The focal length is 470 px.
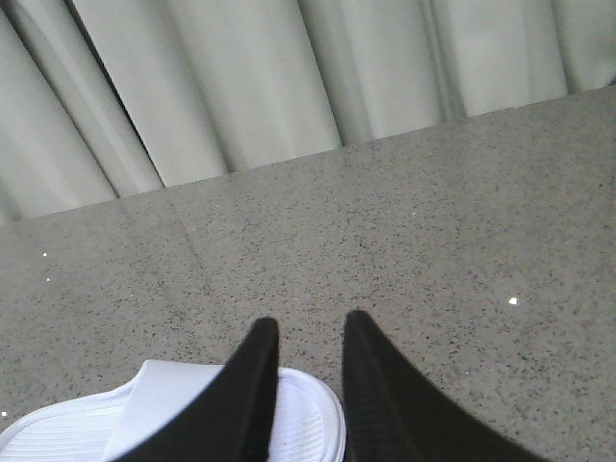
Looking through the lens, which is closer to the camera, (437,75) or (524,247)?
(524,247)

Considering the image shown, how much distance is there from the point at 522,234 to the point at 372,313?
145 mm

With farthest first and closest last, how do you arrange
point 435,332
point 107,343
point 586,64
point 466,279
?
1. point 586,64
2. point 107,343
3. point 466,279
4. point 435,332

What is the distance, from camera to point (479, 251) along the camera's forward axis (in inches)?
15.46

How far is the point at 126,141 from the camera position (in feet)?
2.150

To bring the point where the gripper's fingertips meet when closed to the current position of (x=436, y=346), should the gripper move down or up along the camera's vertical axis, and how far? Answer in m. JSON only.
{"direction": "down", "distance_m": 0.054}

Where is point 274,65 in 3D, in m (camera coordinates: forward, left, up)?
(0.595, 0.046, 0.195)

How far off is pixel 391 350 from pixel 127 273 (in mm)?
474

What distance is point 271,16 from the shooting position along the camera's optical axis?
0.563 meters

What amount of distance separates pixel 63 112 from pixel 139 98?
11.8 cm

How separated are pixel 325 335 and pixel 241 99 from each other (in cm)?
39.2

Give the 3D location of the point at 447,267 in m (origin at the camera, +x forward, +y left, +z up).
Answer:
(0.387, -0.111, -0.038)

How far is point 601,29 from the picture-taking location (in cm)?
57.3

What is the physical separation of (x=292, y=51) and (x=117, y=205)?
33.0cm

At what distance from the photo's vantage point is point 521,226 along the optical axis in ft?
1.328

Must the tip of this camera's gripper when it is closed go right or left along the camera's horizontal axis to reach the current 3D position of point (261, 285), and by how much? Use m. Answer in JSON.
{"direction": "left", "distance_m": 0.047}

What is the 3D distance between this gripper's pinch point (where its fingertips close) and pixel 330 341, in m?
0.244

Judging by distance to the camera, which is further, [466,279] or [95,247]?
[95,247]

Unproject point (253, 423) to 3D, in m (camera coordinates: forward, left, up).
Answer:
(0.082, 0.010, -0.035)

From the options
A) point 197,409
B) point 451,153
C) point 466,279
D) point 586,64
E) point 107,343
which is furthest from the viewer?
point 586,64

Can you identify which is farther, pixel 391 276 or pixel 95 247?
pixel 95 247

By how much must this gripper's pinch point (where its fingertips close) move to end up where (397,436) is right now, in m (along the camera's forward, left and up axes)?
(-0.042, -0.013, -0.003)

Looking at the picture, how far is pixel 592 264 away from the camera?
0.349m

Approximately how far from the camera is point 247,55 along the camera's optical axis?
60.4 centimetres

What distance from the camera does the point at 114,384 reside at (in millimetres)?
376

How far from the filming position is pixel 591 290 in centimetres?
32.9

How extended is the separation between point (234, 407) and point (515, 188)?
17.14 inches
